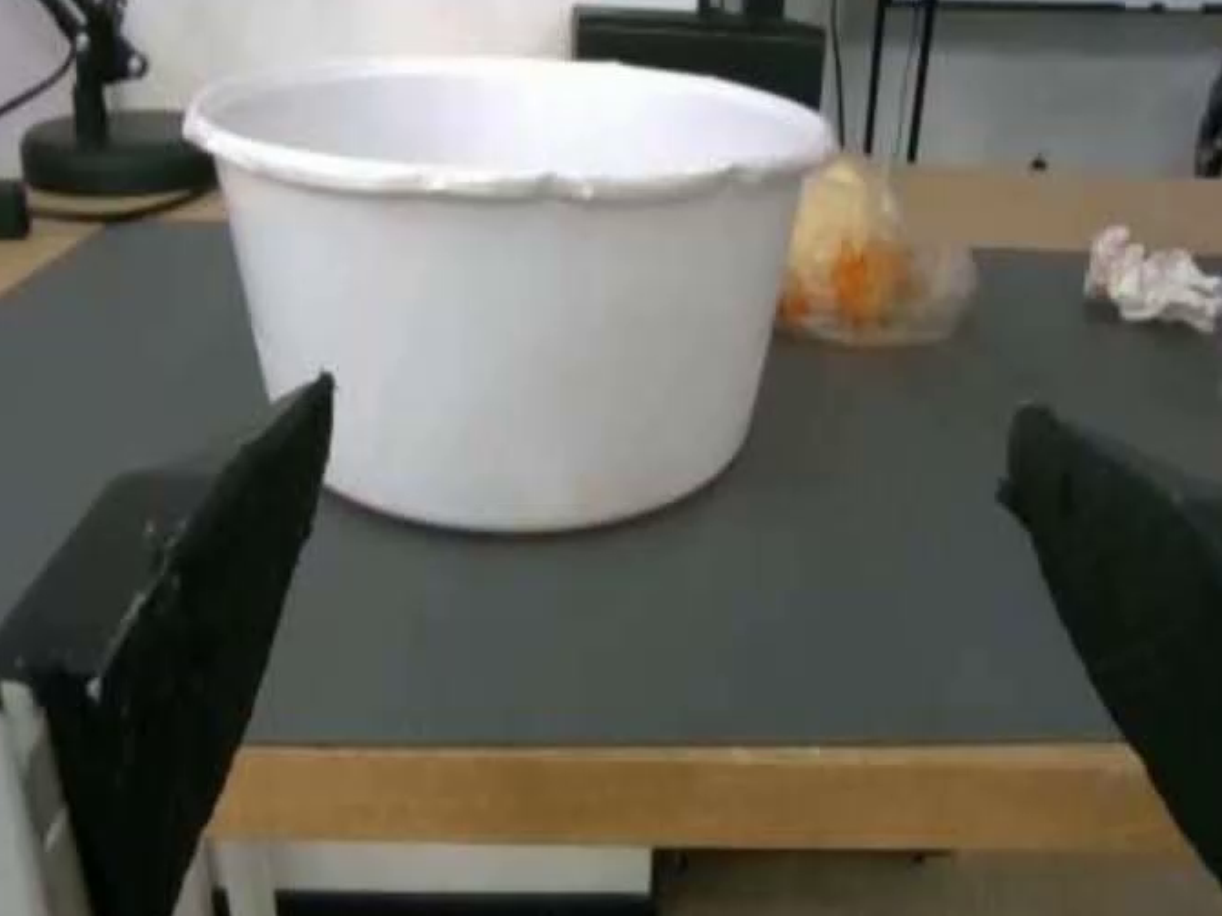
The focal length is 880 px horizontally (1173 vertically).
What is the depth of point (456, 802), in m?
0.23
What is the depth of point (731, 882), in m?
1.20
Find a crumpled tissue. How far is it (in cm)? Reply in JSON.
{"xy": [1162, 284], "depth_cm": 46.8}
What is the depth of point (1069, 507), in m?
0.11
